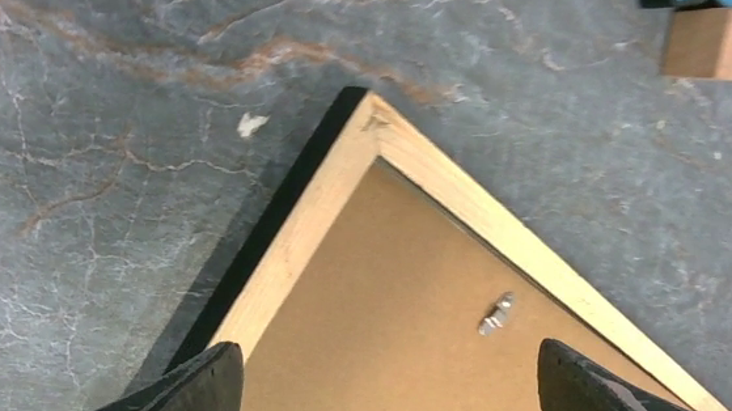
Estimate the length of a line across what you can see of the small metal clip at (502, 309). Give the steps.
True size: about 2.3 cm
Endpoints: (483, 335), (513, 295)
Apparent size = sqrt((513 - 483)^2 + (335 - 295)^2) = 50 px
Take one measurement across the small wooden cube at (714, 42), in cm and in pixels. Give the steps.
True size: about 3.0 cm
Endpoints: (711, 78), (717, 9)
Apparent size = sqrt((717 - 711)^2 + (78 - 9)^2) = 69 px
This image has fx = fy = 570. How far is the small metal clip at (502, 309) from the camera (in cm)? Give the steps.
Distance from the camera = focal length * true size / apparent size = 570 * 2.3 / 50 = 26.2 cm
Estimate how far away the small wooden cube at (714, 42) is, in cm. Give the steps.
Distance from the camera = focal length * true size / apparent size = 570 * 3.0 / 69 = 24.8 cm
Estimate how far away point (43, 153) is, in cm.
16.1
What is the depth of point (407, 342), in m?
0.23
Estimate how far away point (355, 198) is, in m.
0.20
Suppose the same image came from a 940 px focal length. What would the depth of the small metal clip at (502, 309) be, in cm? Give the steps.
Distance from the camera = focal length * true size / apparent size = 940 * 2.3 / 50 = 43.2 cm
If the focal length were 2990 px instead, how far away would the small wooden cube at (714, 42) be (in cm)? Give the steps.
Distance from the camera = focal length * true size / apparent size = 2990 * 3.0 / 69 = 130.0 cm
